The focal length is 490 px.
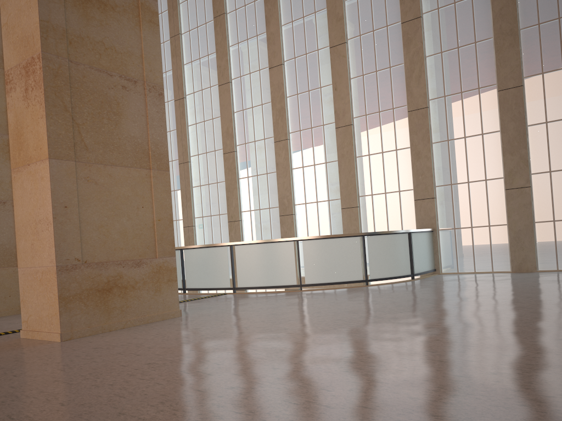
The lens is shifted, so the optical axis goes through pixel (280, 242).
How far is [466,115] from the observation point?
1797cm

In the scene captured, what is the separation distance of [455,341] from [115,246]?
7.12 meters

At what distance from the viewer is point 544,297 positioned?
10.5 meters

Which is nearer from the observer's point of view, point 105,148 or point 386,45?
point 105,148

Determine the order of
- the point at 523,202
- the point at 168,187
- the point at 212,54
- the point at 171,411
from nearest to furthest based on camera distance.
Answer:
the point at 171,411
the point at 168,187
the point at 523,202
the point at 212,54

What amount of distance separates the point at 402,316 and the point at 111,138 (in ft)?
23.4

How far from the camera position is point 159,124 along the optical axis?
1160 centimetres

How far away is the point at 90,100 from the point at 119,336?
494 centimetres

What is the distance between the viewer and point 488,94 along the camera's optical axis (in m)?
17.5

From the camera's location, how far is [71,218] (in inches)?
378

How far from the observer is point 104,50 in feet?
34.4

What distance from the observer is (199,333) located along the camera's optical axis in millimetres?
9146

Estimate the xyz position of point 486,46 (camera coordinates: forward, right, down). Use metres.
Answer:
(17.49, 7.40, -7.07)

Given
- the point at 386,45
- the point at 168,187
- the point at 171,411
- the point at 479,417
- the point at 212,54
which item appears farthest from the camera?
the point at 212,54

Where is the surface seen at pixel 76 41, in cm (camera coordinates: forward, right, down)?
(997, -421, -412)

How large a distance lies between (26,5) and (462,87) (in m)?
14.5

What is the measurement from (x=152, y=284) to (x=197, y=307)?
2430 millimetres

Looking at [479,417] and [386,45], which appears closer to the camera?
[479,417]

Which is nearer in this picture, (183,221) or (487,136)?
(487,136)

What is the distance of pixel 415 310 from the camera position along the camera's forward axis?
32.8 ft

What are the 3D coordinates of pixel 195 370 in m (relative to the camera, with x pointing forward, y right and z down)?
(6.28, -1.11, 1.66)

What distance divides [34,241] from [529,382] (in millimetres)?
8977

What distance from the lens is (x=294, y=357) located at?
6587mm
